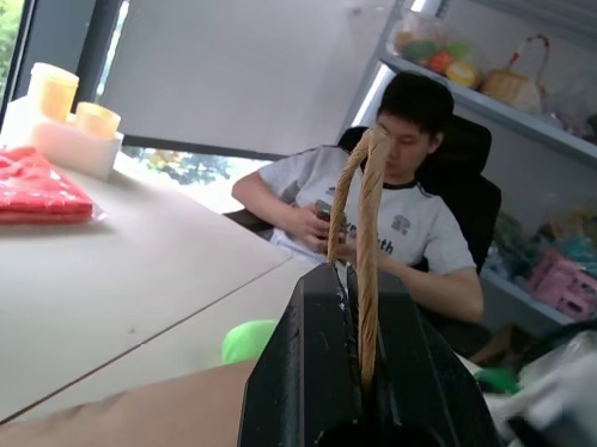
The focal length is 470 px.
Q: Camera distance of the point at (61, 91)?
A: The camera is 63.4 centimetres from the point at (61, 91).
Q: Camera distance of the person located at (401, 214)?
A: The camera is 116.1 centimetres from the person located at (401, 214).
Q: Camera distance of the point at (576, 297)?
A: The camera is 137.6 centimetres from the point at (576, 297).
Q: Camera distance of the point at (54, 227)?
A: The camera is 50.2 centimetres from the point at (54, 227).
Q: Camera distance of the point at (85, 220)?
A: The camera is 54.0 centimetres from the point at (85, 220).
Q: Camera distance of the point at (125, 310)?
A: The camera is 42.7 centimetres from the point at (125, 310).
